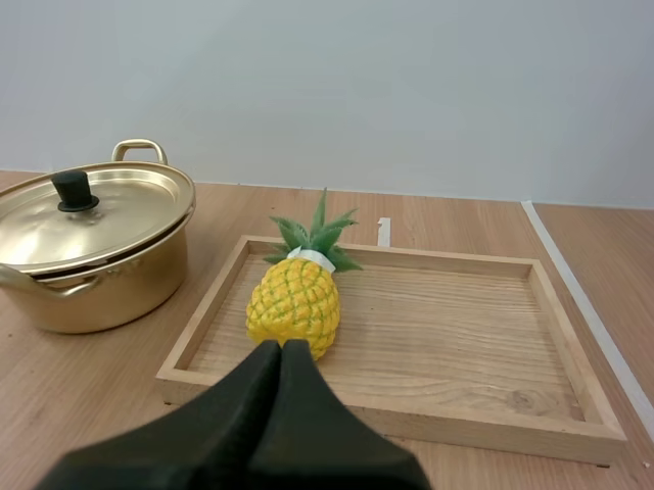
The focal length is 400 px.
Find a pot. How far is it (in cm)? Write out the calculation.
Pixel: (94, 239)
Edge pixels: (69, 170), (131, 320)
Apparent size = √((131 - 69)² + (320 - 170)²) = 162 px
Physical size ≈ 12.0 cm
Depth = focal length × physical size / apparent size = 400 × 12.0 / 162 = 29.6 cm
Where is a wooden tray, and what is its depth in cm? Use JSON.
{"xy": [455, 349], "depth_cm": 27.4}
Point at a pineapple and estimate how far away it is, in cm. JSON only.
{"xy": [293, 303], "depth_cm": 23.1}
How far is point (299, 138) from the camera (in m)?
0.46
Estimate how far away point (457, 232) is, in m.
0.41
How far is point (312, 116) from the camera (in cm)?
44.6
